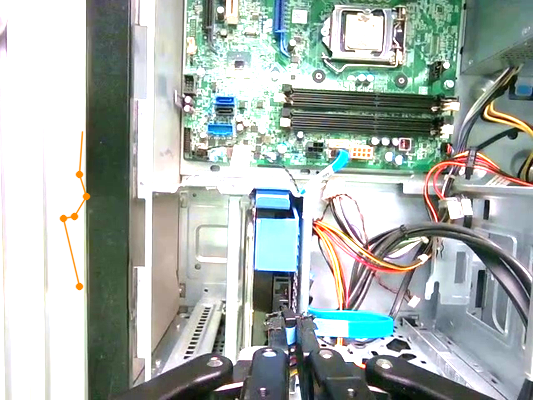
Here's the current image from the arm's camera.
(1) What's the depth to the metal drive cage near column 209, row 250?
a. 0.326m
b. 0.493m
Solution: a
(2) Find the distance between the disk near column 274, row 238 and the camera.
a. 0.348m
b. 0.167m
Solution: b
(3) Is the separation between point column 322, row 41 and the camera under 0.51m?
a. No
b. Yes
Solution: b
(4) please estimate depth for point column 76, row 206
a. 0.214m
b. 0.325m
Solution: b
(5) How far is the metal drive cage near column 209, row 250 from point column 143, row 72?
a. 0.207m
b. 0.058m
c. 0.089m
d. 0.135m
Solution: a
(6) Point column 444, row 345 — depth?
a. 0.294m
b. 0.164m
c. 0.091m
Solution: a
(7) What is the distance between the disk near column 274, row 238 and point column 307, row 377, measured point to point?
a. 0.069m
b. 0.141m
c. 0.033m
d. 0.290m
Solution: a
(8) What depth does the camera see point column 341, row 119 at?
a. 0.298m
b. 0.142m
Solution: a
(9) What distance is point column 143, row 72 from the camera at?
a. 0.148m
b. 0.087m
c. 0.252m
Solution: a
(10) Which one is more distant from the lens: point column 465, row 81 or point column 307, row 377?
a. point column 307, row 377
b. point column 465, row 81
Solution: b
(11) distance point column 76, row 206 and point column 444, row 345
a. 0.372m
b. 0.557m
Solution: a
